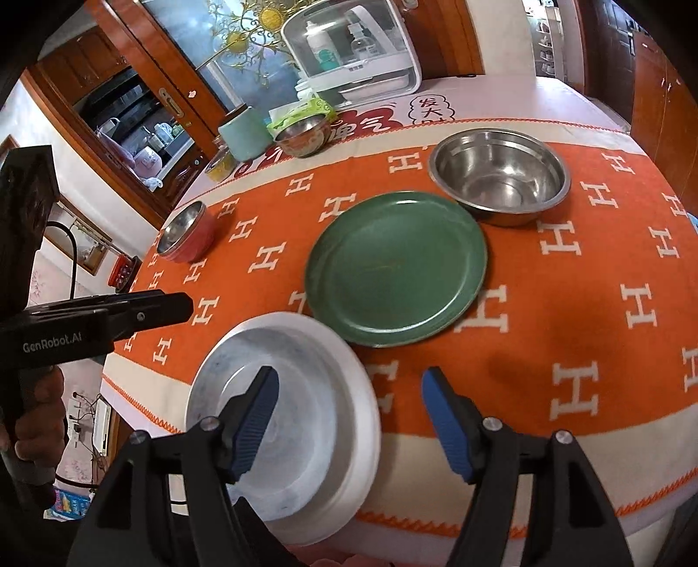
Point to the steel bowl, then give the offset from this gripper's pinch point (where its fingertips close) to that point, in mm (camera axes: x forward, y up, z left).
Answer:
(500, 175), offset (125, 185, -177)

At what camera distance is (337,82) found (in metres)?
0.446

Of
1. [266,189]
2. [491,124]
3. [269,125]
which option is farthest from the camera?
[269,125]

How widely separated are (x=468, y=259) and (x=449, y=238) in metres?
0.031

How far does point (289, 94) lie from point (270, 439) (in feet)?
2.863

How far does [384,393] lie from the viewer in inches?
8.01

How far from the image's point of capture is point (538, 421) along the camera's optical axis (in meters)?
0.145

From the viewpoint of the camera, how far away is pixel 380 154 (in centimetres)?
36.6

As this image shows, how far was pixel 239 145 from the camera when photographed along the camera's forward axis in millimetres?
524

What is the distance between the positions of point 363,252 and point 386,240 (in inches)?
1.06

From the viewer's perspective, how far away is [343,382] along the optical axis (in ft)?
0.655

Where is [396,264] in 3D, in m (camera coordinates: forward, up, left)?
(0.250, 0.034, -0.044)

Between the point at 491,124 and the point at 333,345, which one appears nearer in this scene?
the point at 333,345

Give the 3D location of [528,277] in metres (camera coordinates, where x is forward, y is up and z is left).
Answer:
(0.199, 0.020, -0.159)

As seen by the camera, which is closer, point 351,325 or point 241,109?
point 351,325

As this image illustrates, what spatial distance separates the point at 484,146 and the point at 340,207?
0.202m

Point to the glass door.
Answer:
(244,52)

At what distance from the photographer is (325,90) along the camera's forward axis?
47.0 cm

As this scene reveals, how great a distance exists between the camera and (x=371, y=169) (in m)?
0.352
